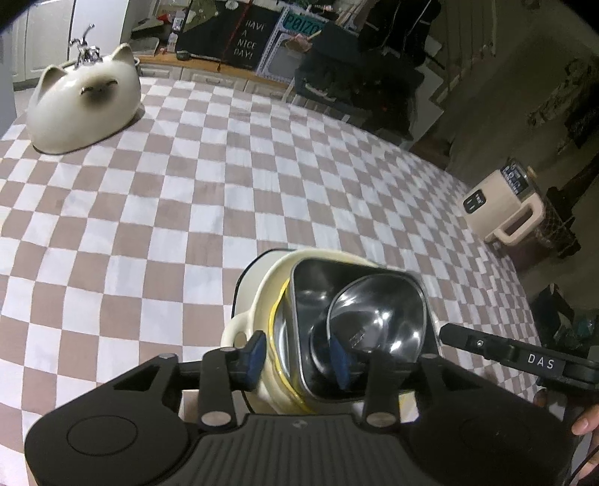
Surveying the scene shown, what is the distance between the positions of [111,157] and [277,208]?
232 millimetres

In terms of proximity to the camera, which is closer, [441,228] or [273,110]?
[273,110]

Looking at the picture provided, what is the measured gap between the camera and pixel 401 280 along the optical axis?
23.5cm

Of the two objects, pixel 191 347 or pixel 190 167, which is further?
pixel 190 167

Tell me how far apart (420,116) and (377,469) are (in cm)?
263.4

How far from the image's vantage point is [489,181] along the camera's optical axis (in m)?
0.558

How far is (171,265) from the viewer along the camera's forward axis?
252 mm

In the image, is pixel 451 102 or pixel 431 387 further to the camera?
pixel 451 102

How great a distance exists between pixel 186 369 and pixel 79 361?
0.545ft

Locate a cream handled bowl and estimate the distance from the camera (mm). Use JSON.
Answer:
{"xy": [262, 310], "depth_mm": 204}

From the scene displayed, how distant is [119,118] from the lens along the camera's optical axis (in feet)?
0.907

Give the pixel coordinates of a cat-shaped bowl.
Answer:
(84, 99)

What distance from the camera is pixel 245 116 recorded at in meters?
0.423

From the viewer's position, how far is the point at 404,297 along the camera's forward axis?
23.6 cm

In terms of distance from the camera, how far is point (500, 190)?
0.525 meters

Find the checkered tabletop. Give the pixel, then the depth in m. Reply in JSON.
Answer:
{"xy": [187, 194], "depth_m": 0.299}

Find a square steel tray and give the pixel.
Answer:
(310, 298)

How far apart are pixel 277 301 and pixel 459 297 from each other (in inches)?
14.99

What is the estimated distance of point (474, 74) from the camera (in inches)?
65.40

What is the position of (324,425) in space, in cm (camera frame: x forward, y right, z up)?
(6.0, 0.6, -3.7)

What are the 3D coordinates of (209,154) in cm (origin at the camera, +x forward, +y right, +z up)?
(34.5, -12.2, 16.3)
